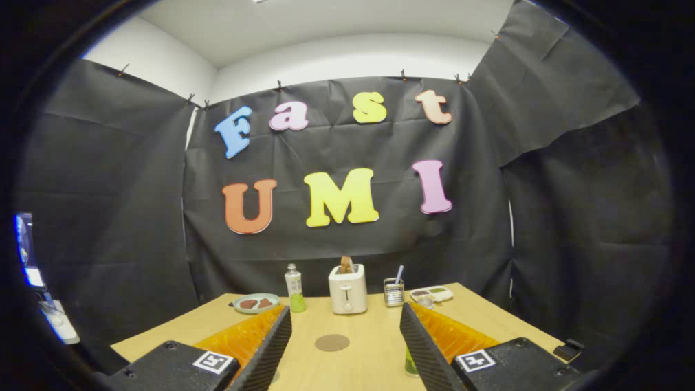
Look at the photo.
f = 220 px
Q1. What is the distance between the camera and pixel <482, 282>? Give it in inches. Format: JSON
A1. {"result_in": 35.2}

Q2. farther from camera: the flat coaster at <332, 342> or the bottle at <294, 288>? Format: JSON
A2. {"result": "bottle"}

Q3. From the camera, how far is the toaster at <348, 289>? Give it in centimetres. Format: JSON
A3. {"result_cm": 68.6}

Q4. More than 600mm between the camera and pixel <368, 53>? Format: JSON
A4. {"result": true}

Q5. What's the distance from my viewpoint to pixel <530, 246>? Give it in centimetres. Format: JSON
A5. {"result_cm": 77.8}

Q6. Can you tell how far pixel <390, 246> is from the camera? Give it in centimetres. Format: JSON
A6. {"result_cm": 98.2}

